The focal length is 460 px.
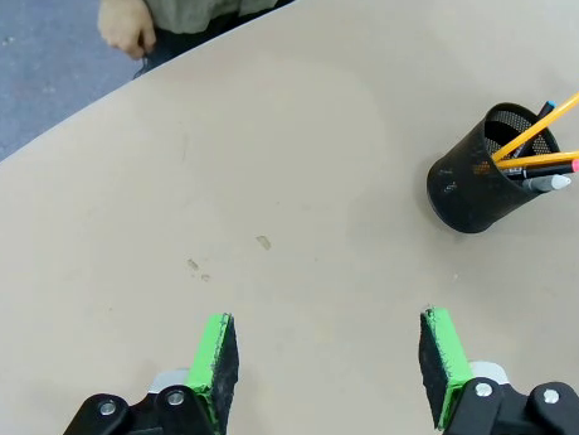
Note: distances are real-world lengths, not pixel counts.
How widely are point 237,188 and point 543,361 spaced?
32.5 centimetres

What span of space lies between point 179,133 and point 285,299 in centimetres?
16.5

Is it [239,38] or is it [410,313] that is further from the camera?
[239,38]

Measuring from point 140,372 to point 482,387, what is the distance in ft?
0.885

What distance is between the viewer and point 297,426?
318 mm

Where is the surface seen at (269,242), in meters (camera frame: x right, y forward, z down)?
(-0.016, 0.362, 0.020)

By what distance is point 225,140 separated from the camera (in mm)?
383

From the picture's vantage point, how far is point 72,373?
299 millimetres

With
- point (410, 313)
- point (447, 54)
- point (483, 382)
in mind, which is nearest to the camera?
point (483, 382)

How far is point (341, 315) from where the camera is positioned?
1.161 ft

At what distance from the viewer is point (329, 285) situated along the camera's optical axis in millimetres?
360

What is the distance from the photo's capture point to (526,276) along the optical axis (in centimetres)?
39.9

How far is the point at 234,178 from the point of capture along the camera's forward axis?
0.374 m

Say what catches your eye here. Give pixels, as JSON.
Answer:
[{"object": "black mesh holder", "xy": [491, 167]}]

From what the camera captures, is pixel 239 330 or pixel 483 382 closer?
pixel 483 382

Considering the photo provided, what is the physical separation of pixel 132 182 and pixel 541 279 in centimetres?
39.0

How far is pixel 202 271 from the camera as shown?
344 mm

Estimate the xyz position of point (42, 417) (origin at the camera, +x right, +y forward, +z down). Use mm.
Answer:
(-186, 283, 149)
